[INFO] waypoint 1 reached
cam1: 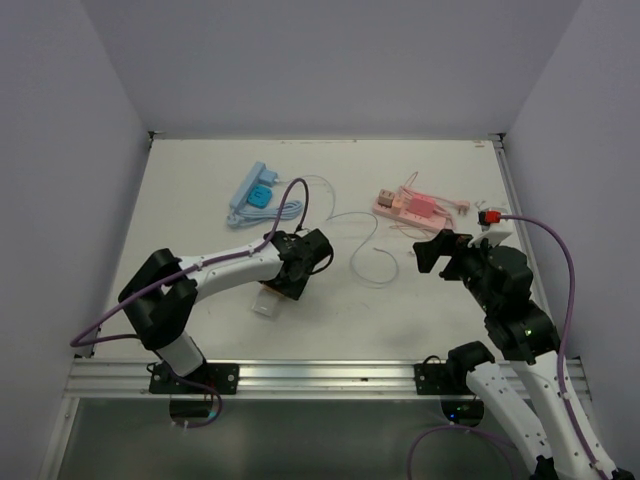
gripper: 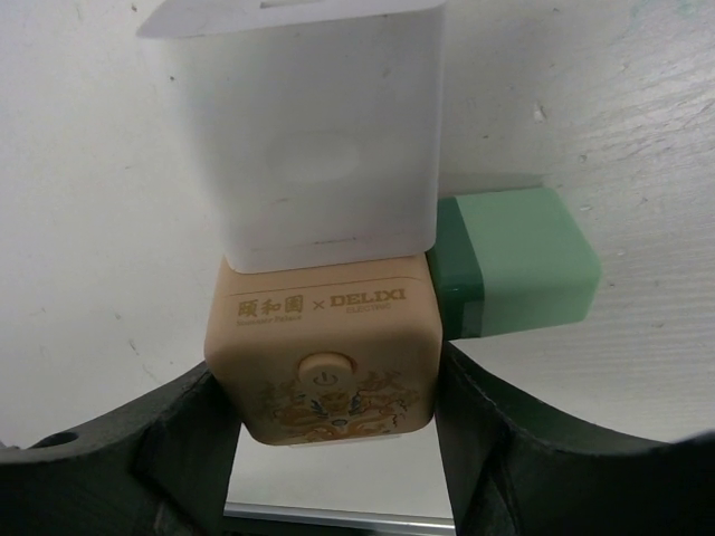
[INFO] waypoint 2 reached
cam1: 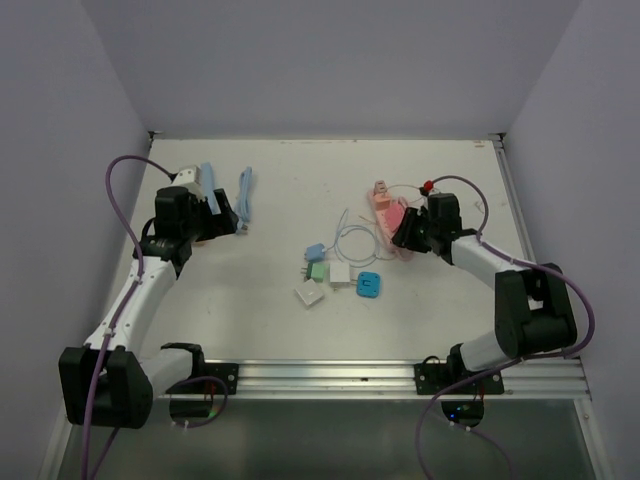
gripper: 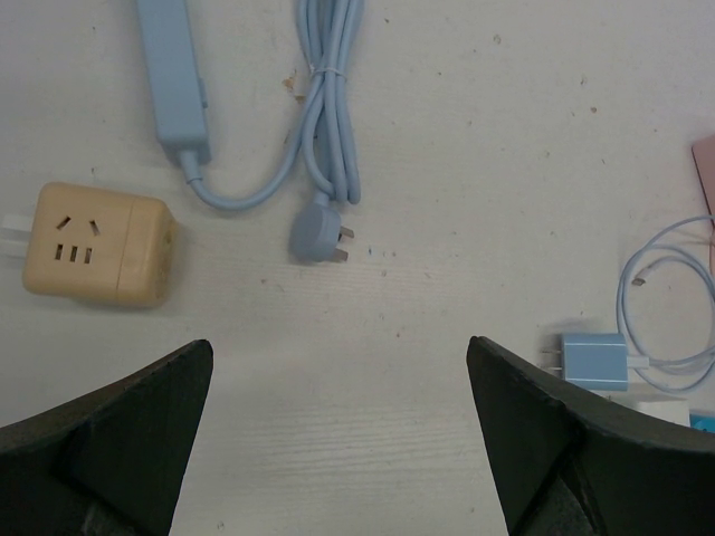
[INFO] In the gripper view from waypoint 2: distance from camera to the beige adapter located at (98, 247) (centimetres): 21
